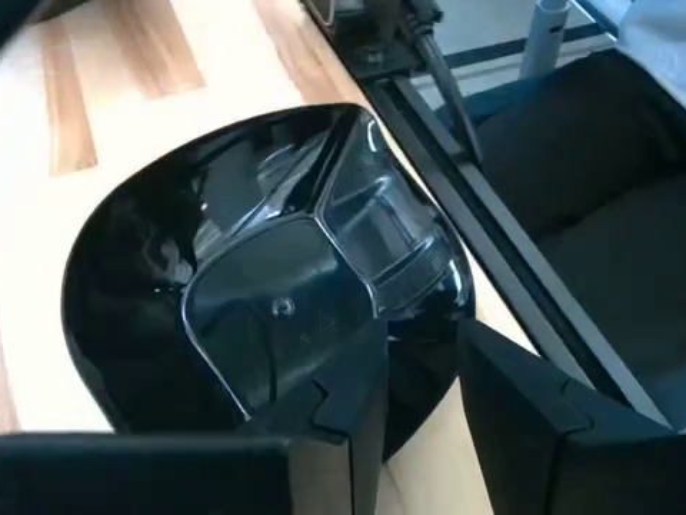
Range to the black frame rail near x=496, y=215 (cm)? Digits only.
15.5
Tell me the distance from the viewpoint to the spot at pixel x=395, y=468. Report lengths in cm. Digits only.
11.5
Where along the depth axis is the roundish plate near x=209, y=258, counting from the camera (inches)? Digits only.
5.0
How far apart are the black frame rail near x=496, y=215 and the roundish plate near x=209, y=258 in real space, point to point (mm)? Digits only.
93
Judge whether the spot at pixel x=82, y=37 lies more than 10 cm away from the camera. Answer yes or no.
Yes.
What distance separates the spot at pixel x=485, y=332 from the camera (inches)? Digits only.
3.7
